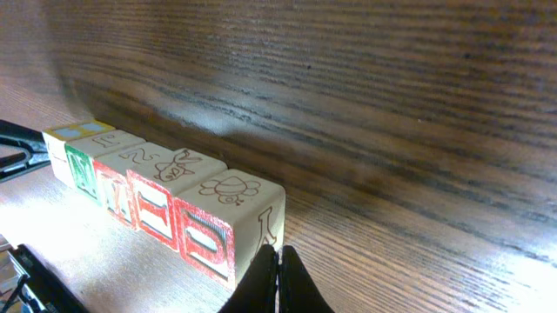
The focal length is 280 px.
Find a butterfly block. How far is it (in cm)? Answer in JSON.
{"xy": [229, 209], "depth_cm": 9.8}
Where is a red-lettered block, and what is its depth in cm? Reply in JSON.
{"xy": [110, 165], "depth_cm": 12.8}
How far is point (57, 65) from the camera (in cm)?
19.7
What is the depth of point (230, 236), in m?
0.093
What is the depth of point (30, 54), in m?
0.216
